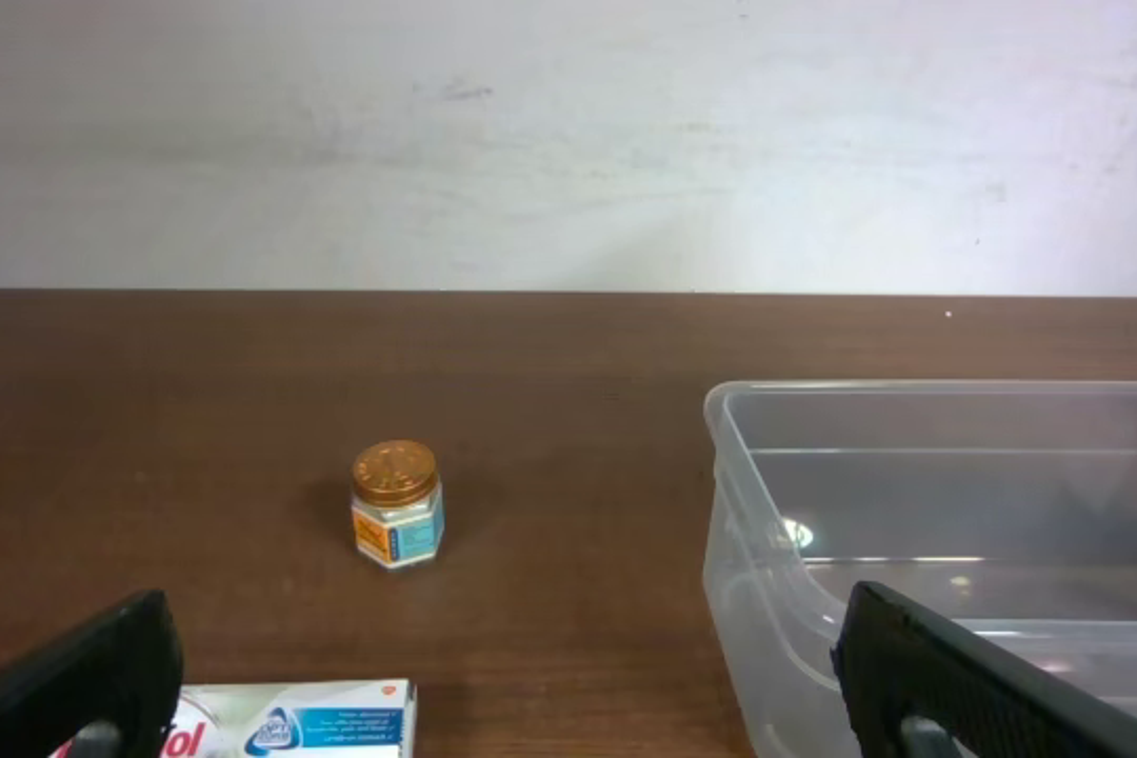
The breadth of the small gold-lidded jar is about four centimetres.
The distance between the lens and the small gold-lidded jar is thirty-two centimetres.
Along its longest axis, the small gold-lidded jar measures six centimetres.
